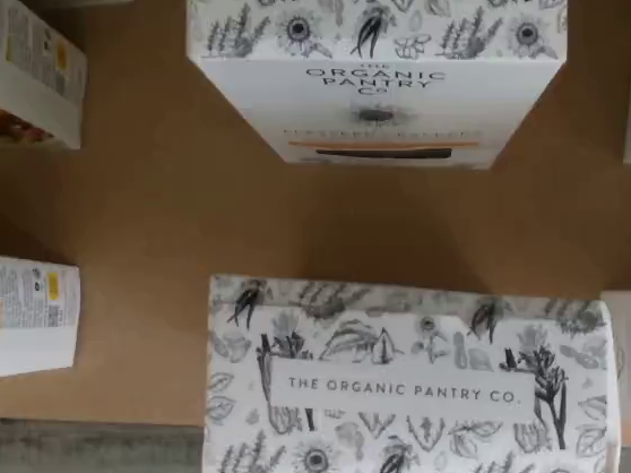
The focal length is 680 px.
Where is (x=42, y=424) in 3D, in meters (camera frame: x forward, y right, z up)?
(0.473, -0.187, -0.129)

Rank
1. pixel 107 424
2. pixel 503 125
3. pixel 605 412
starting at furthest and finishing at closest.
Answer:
pixel 107 424
pixel 503 125
pixel 605 412

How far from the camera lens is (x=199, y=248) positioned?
39.8 centimetres

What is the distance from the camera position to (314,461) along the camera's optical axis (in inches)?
7.92

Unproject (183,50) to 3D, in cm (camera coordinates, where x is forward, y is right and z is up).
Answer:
(41.4, -7.8, 11.0)

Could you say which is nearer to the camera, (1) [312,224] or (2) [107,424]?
(1) [312,224]

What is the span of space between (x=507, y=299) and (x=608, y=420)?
0.144ft

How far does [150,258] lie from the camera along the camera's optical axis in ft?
1.314

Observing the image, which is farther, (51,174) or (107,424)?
(107,424)

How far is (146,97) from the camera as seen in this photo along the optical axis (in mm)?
412

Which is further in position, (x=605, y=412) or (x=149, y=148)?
(x=149, y=148)

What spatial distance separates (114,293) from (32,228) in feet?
0.209

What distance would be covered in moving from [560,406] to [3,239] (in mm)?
339

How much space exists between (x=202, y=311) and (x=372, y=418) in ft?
0.700

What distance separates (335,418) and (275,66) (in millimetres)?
114

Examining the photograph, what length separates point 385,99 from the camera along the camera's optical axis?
25.9 cm

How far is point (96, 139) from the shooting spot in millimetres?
412

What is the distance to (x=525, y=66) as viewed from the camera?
0.710 ft

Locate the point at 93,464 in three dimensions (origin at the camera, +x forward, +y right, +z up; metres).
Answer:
(0.466, -0.151, -0.155)

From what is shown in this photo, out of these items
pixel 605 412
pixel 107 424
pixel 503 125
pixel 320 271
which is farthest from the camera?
pixel 107 424

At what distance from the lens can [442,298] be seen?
0.203m

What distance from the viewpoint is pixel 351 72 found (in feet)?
0.762

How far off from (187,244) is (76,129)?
0.093m
